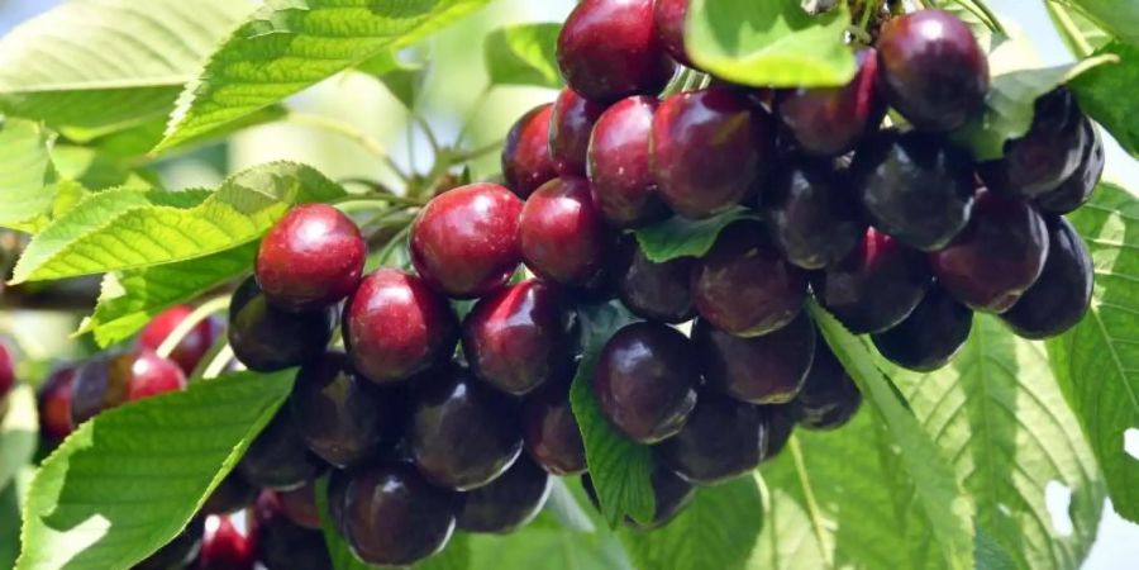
Kindly provide the distance between the cherry at (709, 150) and the ripe cherry at (1056, 286). Reply in plain English.
0.08m
At what distance from the camera does the ripe cherry at (1056, 286) appear? Reply in plain English.
It's 0.51m away.
Which one is farther, camera-wise: point (144, 36) or the dark red cherry at (625, 164)? Reply in plain English.
Point (144, 36) lies farther out.
So how far away from us is point (501, 283) in this picture? Reply in plain English.
Point (501, 283) sits about 0.52m away.
